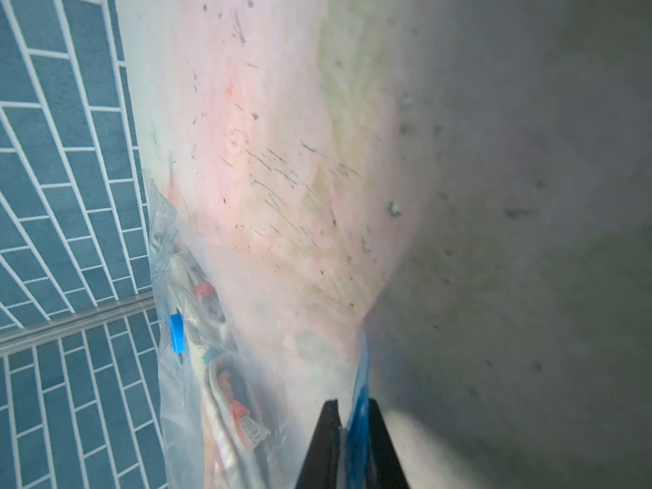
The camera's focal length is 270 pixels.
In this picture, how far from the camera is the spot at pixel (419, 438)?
about 87mm
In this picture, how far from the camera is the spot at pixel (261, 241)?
about 152mm
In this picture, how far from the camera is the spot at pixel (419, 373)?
about 82mm
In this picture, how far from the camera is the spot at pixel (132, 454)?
about 576mm
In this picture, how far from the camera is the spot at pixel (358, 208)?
about 89mm
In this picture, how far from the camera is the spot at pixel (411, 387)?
about 86mm
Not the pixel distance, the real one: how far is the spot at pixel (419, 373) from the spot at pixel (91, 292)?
about 843mm
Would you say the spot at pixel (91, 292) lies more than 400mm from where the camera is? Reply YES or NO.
YES
